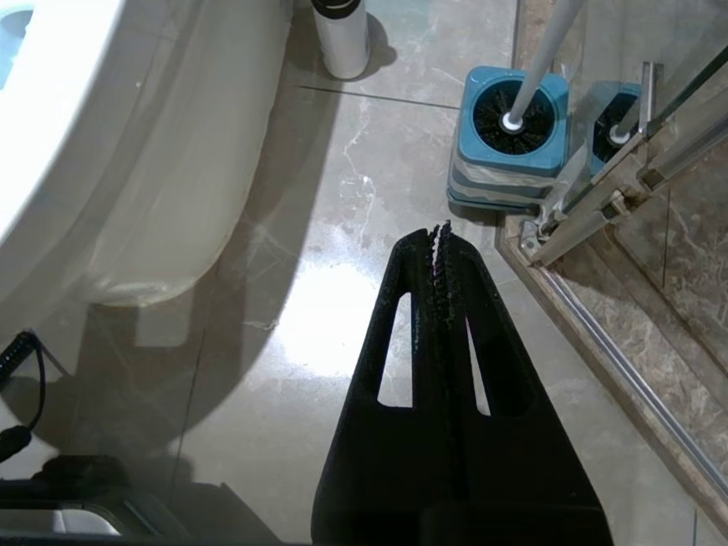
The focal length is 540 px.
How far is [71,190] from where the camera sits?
30.2 cm

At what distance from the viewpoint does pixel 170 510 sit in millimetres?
627

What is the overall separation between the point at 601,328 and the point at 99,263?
1.667 ft

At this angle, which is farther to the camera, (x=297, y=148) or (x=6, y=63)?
(x=297, y=148)

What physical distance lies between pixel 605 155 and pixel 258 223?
0.424m

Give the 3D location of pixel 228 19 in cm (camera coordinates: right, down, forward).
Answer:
(-13.0, -24.4, 52.5)

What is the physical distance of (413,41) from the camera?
0.726 m

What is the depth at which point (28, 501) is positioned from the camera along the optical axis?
404 mm

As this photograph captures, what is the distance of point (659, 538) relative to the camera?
59.4cm

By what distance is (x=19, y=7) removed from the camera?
484 mm

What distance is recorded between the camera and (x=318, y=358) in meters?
0.658

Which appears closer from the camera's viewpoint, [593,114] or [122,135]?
[122,135]

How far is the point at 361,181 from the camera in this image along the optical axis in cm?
69.2

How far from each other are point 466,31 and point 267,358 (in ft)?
1.660

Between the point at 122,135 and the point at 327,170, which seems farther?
the point at 327,170

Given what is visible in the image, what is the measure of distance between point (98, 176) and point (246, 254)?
14.07 inches

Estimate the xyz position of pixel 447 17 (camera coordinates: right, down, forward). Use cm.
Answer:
(11.4, -34.7, 73.3)

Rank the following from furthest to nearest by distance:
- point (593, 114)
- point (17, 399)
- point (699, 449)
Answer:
point (17, 399), point (699, 449), point (593, 114)

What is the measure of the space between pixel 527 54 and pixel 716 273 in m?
0.349

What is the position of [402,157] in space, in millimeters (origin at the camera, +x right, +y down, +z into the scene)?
(50, -148, 696)

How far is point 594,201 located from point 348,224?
0.326 metres

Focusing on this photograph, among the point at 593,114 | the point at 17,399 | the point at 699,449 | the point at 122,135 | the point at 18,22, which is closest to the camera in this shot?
the point at 122,135

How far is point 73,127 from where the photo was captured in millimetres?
279
